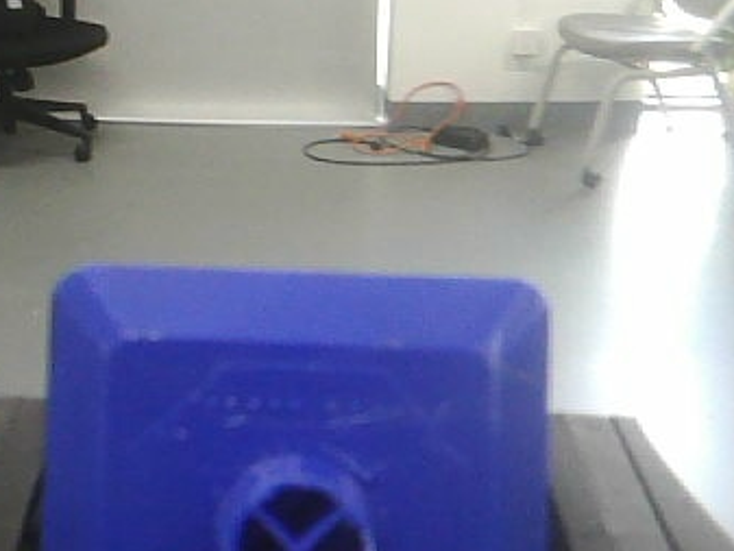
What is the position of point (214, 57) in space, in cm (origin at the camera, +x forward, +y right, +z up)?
(362.6, -52.0, 74.6)

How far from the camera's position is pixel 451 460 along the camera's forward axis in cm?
9.0

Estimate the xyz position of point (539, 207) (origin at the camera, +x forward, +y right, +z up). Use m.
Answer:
(3.067, 0.476, 0.190)

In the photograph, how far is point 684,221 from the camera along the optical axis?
3.010m

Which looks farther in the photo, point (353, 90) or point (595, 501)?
point (353, 90)

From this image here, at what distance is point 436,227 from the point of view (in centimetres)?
290.8

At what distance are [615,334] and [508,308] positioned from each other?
93.30 inches

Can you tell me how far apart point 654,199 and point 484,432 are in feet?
10.382

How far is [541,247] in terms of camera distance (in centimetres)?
282.3

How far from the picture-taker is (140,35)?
11.760ft

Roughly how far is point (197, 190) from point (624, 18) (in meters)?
1.460

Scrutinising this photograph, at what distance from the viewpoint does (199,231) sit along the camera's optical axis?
283.1cm

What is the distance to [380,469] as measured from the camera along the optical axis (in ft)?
0.293

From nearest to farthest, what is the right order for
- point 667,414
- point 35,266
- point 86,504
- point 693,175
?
point 86,504
point 667,414
point 35,266
point 693,175

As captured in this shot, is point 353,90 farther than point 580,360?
Yes

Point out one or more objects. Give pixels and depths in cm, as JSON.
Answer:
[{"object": "wider blue block", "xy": [295, 523], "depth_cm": 8.6}]

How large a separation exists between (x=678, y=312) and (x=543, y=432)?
8.213 feet

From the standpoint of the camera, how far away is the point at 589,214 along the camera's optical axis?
9.925 ft
